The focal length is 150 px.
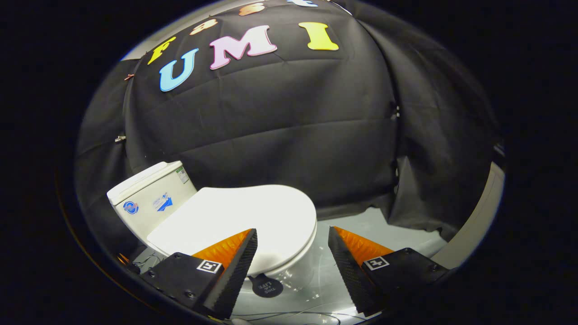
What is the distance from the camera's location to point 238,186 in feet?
2.382

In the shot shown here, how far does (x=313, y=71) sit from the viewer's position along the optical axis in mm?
509

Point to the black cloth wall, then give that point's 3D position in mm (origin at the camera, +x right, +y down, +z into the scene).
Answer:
(289, 122), at (-17, -216, 611)

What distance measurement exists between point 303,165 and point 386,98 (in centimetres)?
60.9

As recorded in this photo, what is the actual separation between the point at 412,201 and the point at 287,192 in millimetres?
708

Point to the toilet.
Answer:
(298, 271)

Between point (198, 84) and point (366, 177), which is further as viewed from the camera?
point (366, 177)

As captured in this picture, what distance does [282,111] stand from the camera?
23.23 inches

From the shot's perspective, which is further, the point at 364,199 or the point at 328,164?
the point at 364,199

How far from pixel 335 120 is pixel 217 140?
1.845 ft

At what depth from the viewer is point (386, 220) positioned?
2.282ft

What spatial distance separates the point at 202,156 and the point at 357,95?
0.842 meters

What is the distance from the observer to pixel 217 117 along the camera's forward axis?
57.7 cm

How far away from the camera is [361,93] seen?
1.823 feet

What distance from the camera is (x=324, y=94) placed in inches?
22.06

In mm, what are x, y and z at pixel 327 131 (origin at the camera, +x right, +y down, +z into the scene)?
(156, -178, 633)

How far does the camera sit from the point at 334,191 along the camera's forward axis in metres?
0.772

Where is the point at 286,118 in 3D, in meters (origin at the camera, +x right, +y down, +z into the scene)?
(-0.031, -0.236, 0.603)

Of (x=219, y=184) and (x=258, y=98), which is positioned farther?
(x=219, y=184)
